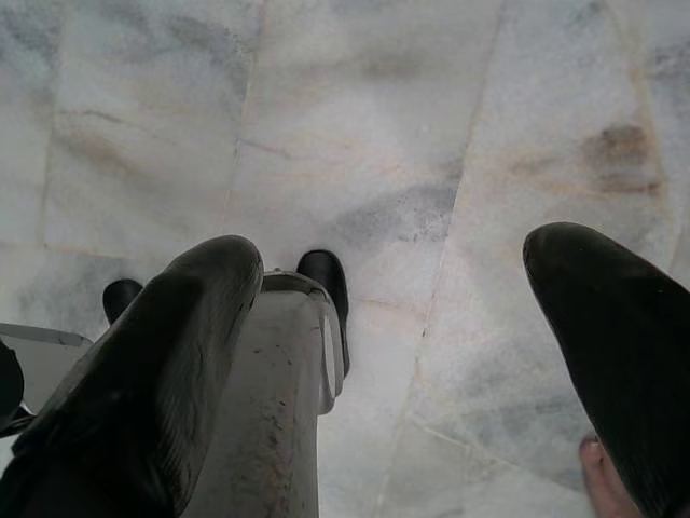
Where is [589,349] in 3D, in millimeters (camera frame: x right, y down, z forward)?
(43, 18, 79)

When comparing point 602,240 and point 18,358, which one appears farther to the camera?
point 18,358

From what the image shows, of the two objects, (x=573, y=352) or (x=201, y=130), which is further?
(x=201, y=130)

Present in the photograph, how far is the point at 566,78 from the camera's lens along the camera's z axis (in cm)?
59.5

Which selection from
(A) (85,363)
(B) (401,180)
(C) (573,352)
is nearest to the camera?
(A) (85,363)

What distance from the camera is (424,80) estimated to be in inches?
23.58

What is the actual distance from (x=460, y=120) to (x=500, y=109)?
2.18 inches

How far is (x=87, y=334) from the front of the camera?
646 millimetres

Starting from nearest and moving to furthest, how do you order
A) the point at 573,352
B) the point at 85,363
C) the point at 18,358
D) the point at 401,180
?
the point at 85,363 < the point at 573,352 < the point at 18,358 < the point at 401,180

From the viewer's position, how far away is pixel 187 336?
0.064 meters

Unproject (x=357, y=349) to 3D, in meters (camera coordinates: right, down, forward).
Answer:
(0.011, 0.143, 0.639)

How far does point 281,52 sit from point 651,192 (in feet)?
1.784

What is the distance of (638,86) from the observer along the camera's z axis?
59.5 centimetres

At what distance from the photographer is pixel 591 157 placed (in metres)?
0.603

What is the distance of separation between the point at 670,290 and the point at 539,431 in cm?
66.6

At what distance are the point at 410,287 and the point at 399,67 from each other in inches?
11.95

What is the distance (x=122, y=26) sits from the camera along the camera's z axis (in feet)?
1.986

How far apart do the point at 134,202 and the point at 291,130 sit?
0.250m

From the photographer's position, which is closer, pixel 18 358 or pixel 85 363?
pixel 85 363

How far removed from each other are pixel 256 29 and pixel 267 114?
0.115 m

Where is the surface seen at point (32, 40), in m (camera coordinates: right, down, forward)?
(-0.444, -0.292, 0.613)

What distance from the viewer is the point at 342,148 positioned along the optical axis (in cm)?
61.1

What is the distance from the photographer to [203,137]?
615 millimetres
